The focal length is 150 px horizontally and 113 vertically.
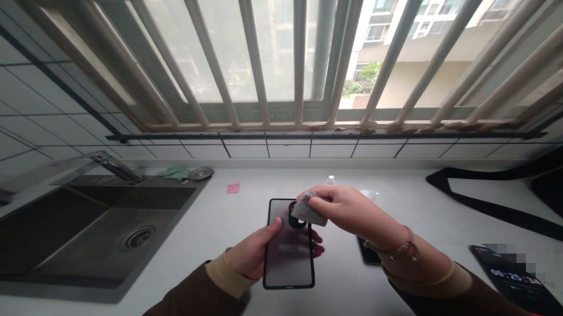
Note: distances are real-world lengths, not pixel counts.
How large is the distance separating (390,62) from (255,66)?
305 millimetres

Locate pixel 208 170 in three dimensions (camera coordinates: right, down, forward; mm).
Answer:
(-282, 64, 590)

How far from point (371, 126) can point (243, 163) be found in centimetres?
46.6

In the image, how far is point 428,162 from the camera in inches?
20.12

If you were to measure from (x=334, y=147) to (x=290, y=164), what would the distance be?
0.580 ft

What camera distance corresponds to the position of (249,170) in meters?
0.595

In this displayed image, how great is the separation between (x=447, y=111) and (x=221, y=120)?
65.1 centimetres

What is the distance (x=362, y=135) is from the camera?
46.6cm

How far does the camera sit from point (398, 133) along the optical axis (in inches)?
17.65

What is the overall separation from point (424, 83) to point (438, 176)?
39.5 cm

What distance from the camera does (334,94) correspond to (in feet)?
1.313

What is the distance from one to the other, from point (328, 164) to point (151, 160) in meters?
0.690

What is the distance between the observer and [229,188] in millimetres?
504

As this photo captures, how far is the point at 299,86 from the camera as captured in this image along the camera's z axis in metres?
0.388

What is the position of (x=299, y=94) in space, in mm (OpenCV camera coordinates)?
(48, -223, 403)

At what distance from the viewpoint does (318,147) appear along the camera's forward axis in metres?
0.519

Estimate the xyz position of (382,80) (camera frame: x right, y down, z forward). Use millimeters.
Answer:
(243, -248, 361)

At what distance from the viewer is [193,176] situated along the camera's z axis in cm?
56.7
